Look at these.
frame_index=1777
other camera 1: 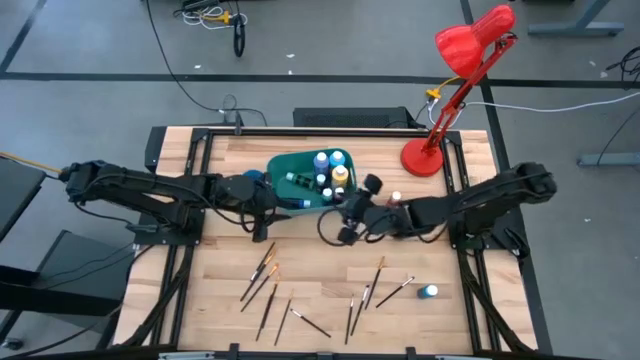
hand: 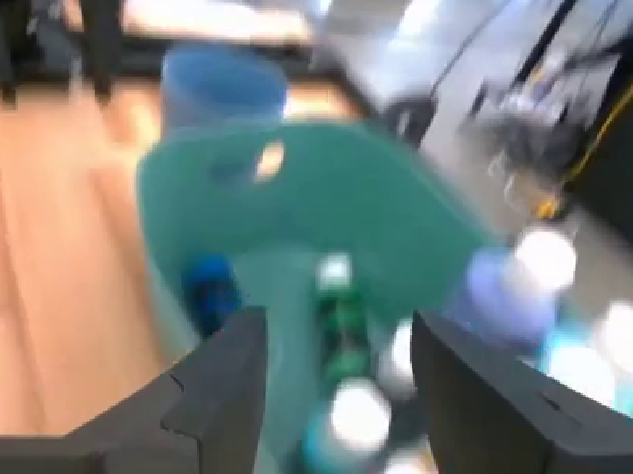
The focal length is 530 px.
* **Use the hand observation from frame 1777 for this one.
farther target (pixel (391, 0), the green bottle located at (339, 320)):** pixel (391, 0)
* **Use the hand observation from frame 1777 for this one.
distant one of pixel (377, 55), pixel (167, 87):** pixel (377, 55)
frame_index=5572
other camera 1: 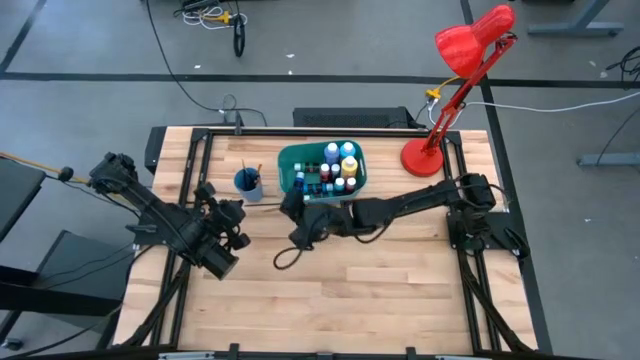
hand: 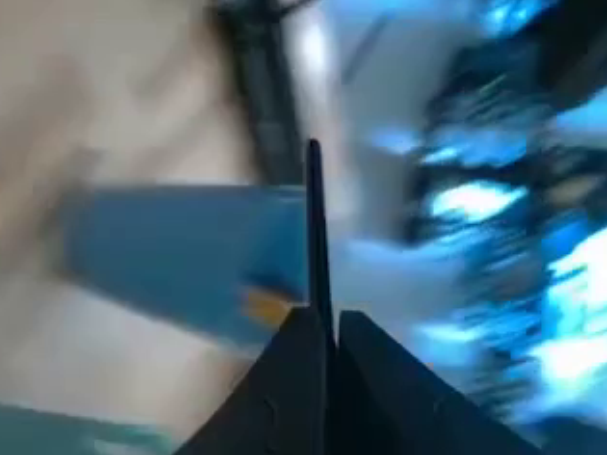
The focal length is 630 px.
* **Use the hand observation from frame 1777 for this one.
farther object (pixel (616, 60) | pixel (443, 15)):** pixel (443, 15)
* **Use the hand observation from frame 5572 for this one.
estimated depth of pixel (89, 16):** 0.3 metres
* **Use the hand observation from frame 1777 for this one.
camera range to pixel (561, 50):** 3.0 metres
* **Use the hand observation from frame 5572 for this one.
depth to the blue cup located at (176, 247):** 0.3 metres
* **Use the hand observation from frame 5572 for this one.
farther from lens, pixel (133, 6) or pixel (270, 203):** pixel (133, 6)
